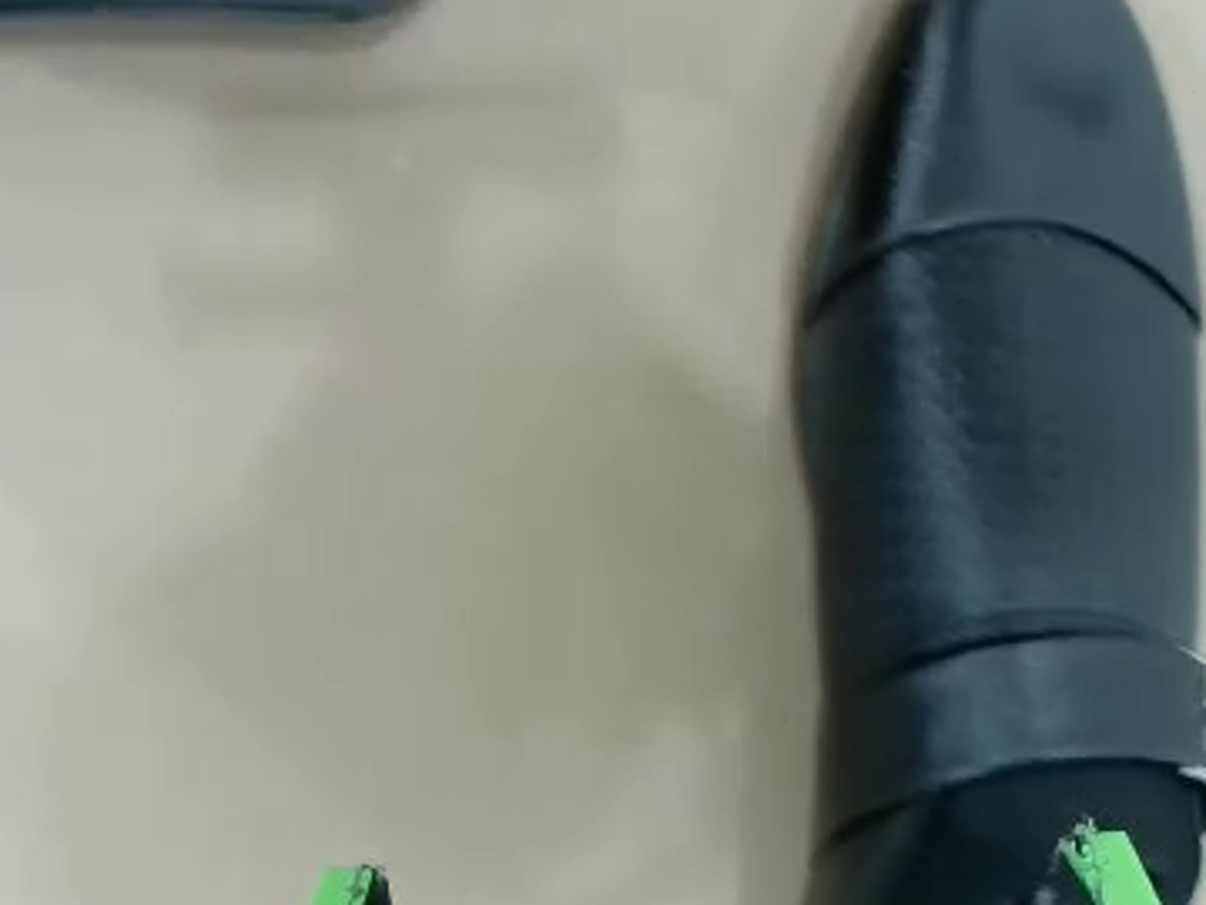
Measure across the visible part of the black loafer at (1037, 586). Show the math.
Physical size ~ 7.1 cm
Edges: (817, 585), (1192, 587)
Apparent size = sqrt((1192 - 817)**2 + (587 - 585)**2) = 375 px
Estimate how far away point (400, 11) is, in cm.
22.4
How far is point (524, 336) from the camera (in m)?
0.244
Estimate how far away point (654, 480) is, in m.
0.254
